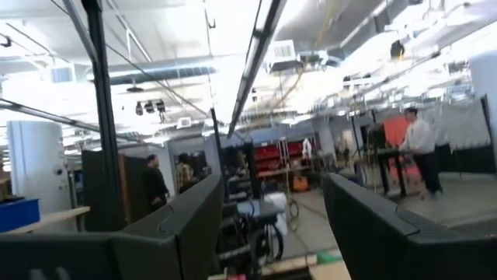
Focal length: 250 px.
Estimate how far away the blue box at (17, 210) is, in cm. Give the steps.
True span ≈ 20.0 cm
Endpoints: (16, 201), (21, 226)
Apparent span = √((21 − 16)² + (226 − 201)²) = 25 px
Distance = focal length × true span / apparent span = 250 × 20.0 / 25 = 200.0 cm
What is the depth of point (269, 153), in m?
5.11
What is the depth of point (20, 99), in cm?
349.5
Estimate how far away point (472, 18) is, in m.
3.71
